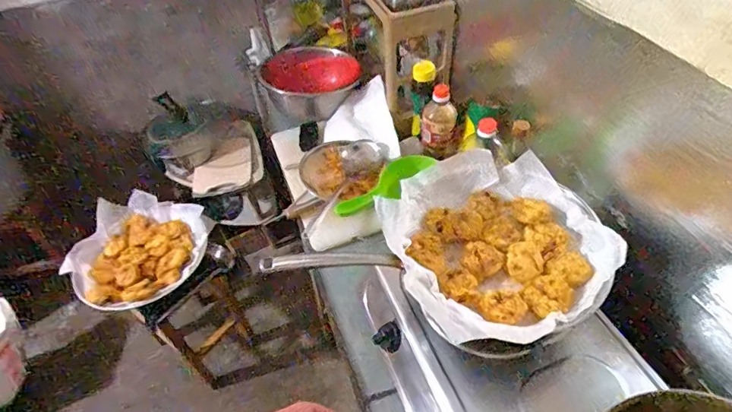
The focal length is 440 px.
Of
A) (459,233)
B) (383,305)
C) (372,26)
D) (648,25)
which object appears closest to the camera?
(648,25)

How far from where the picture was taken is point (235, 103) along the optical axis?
160.9 cm

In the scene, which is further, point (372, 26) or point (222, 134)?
point (222, 134)

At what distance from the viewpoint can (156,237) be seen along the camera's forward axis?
1280 millimetres

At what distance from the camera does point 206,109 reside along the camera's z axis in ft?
5.71

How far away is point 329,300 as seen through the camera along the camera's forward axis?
0.90 metres

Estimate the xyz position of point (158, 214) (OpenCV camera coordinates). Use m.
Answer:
(-0.638, 0.027, 1.354)

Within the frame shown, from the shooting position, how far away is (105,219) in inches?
50.04

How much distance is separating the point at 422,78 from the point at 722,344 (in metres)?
0.80

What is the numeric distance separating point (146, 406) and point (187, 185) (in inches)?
31.86

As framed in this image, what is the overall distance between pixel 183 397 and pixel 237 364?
0.22 metres

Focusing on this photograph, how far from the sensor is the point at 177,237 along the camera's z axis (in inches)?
50.44

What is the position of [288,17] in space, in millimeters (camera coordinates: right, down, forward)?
(-271, -658, 1537)

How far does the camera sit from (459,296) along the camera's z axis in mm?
678

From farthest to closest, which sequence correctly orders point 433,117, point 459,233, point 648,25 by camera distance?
point 433,117 > point 459,233 > point 648,25

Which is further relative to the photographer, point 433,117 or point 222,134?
point 222,134

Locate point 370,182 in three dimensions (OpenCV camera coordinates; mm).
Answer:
(12, -58, 1077)

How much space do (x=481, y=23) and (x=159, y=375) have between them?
160.9 centimetres

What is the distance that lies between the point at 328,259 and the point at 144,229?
2.742ft

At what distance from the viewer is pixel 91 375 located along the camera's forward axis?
1616 millimetres

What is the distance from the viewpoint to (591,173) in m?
0.83

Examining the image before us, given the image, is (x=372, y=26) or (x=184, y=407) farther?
(x=184, y=407)

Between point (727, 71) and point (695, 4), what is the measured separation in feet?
0.30
